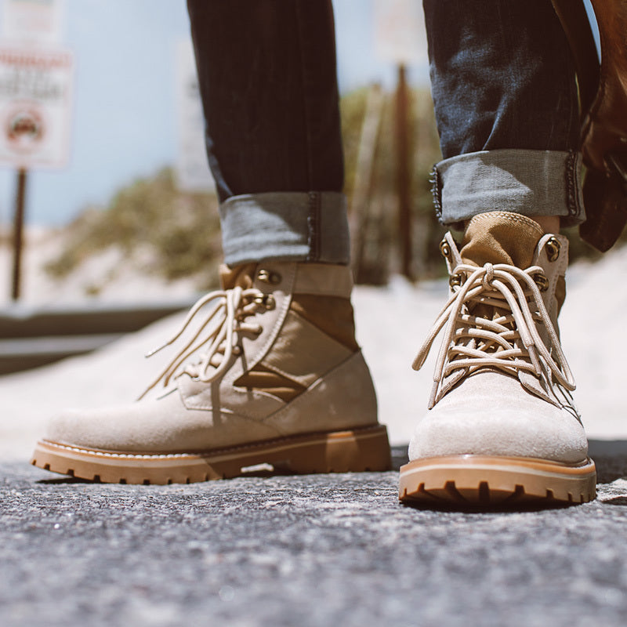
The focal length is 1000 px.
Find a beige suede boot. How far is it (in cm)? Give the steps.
Pixel: (242, 390)
Edge pixels: (38, 465), (355, 343)
Size in the image = √((355 - 38)² + (465 - 343)²) = 340 px
Physical size ≈ 29.3 cm
Distance from the camera = focal length · physical size / size in the image = 1000 · 29.3 / 340 = 86.2 cm
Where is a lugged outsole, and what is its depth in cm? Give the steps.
Pixel: (225, 459)
Edge pixels: (30, 462), (388, 450)
Size in the image = √((388 - 30)² + (462 - 450)²) = 358 px
Physical size ≈ 30.5 cm
Distance from the camera = focal length · physical size / size in the image = 1000 · 30.5 / 358 = 85.2 cm
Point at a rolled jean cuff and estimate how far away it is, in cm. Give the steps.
Pixel: (509, 186)
Edge pixels: (432, 189), (581, 184)
Size in the image = √((581 - 432)² + (189 - 184)²) = 149 px
Physical size ≈ 11.1 cm
Distance from the camera = focal length · physical size / size in the image = 1000 · 11.1 / 149 = 74.5 cm
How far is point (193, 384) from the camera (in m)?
0.856
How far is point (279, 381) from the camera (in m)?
0.865
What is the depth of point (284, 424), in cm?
86.3
